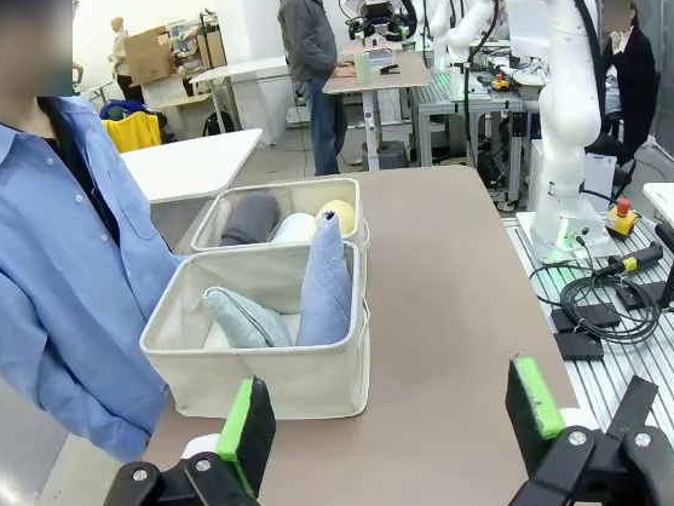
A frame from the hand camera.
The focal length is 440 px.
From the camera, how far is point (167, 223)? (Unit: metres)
1.529 m from the camera.
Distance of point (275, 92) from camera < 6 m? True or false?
True.
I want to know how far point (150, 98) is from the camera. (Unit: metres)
Close to 3.947 m.
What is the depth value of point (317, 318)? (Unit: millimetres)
About 578 mm.
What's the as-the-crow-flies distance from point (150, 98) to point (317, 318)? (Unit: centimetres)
About 417.3 cm, straight-line.
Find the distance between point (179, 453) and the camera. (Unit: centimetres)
I'd say 52.9 cm.
